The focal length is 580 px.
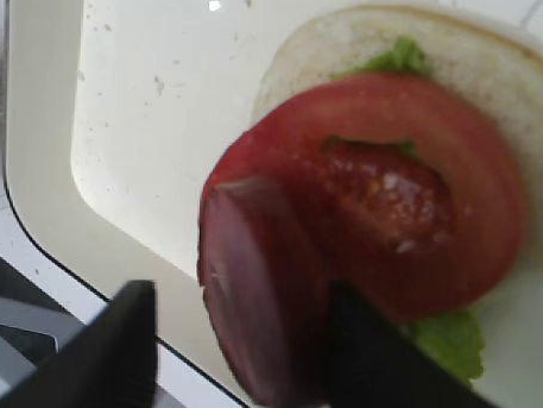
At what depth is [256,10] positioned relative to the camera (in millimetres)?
162

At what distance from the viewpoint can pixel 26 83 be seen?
19.9 centimetres

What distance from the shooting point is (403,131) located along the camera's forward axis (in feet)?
0.407

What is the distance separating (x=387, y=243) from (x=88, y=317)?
181mm

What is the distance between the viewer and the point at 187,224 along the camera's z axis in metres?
0.209

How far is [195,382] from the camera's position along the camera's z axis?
245 millimetres

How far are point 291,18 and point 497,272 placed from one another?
0.274 ft

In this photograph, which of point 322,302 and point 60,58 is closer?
point 322,302

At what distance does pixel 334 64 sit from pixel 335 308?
6.3 centimetres

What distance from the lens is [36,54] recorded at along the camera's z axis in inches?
7.69

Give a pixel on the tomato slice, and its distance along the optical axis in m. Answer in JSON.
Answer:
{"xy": [418, 207], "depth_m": 0.128}

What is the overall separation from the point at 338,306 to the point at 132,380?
0.038 m

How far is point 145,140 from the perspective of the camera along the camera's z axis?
20.5cm

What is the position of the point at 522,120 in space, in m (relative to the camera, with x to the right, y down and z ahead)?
(0.052, -0.018, 0.124)

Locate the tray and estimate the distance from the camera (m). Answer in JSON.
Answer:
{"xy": [49, 79], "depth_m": 0.204}

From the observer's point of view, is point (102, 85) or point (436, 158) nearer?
point (436, 158)

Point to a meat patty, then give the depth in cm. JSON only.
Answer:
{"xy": [263, 292], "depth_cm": 11.1}

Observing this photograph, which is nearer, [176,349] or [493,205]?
[493,205]

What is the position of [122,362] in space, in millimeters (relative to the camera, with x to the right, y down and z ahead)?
(-23, 25, 92)

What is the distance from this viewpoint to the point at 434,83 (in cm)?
12.6
